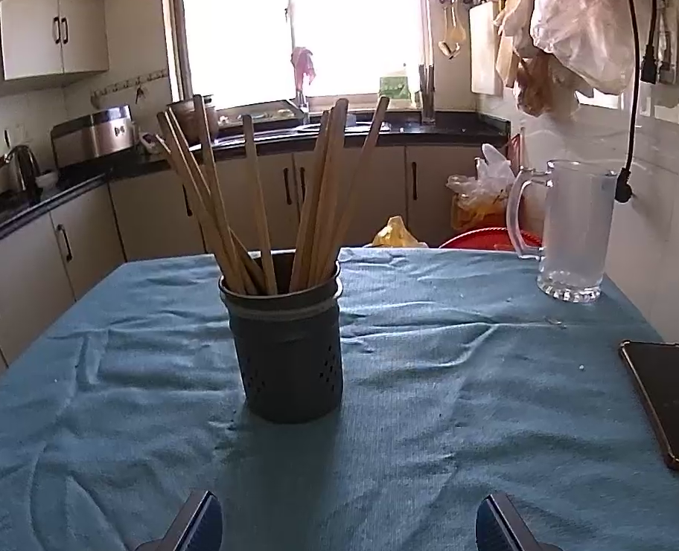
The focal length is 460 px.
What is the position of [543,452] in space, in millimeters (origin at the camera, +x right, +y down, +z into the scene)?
(139, 113, 268)

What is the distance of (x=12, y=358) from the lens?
40.85 inches

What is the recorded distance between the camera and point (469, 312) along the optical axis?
448 mm

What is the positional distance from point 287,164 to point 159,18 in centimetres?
114.5

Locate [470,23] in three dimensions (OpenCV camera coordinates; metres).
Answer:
(0.500, -1.040, 1.583)

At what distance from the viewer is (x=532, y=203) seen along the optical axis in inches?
46.77

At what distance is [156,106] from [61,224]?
0.930 metres

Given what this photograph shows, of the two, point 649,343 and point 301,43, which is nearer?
point 649,343

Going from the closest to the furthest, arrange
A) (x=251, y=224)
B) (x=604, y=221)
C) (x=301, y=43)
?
(x=604, y=221)
(x=251, y=224)
(x=301, y=43)

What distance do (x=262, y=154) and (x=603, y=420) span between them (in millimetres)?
1404

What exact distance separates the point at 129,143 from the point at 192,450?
5.562 feet

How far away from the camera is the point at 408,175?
1.489 m

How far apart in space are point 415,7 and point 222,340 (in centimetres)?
193.3

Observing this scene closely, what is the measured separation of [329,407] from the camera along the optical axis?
321 millimetres

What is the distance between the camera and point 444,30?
1716 mm

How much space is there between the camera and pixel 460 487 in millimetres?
248

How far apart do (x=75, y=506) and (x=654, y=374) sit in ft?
1.532

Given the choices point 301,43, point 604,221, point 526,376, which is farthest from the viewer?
point 301,43

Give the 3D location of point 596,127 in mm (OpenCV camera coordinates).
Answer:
(480, -312, 751)

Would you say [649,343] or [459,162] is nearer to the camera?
[649,343]

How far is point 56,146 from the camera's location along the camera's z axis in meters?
1.511

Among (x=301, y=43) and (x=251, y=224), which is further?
(x=301, y=43)

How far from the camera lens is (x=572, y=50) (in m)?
0.609
